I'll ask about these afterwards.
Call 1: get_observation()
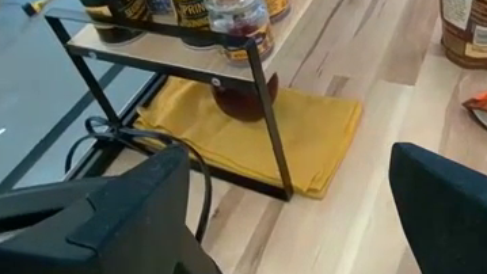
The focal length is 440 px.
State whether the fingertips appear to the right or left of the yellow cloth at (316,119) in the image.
left
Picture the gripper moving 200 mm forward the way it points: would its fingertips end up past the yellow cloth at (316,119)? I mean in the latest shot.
no
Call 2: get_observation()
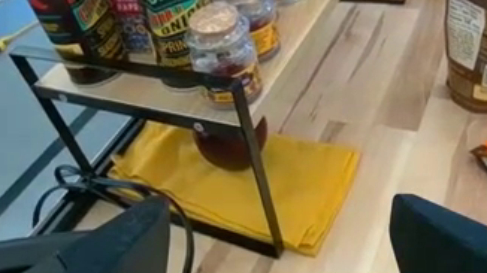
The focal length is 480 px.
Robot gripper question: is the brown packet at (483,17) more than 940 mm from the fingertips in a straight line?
no
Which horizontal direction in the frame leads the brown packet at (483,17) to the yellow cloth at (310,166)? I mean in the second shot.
left
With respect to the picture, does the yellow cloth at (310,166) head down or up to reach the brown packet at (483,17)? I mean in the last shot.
up
